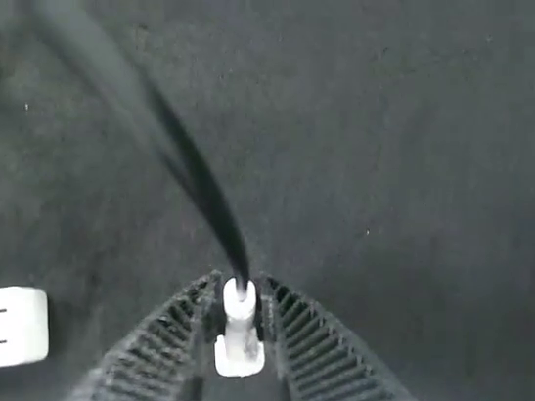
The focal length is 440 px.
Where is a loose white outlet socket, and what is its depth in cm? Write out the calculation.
Location: (0, 329)
Edges: (4, 288), (4, 366)
Apparent size = 366 - 288 = 78 px
Physical size ~ 2.9 cm
Distance = focal length * physical size / apparent size = 440 * 2.9 / 78 = 16.4 cm
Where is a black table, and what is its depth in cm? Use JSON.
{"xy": [430, 146], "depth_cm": 20.7}
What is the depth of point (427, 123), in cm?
21.0
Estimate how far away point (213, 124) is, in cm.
20.9
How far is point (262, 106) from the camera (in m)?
0.211
